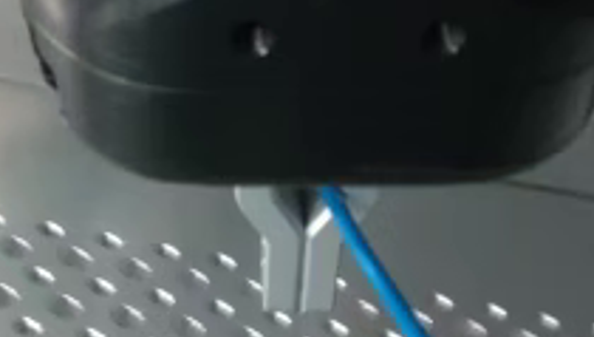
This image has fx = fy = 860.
* **the spot at <140, 301> depth (from camera):** 10.9 inches.
* **nearer to lens (the spot at <555, 301> / the spot at <156, 298>):** The spot at <156, 298>.
* **camera-to-spot at <369, 321> distance:** 11.7 inches.
* **estimated 3D distance, the spot at <18, 41> to the spot at <140, 301>:** 5.3 inches.
* **farther from camera (the spot at <38, 171> vs the spot at <547, 199>):** The spot at <547, 199>.
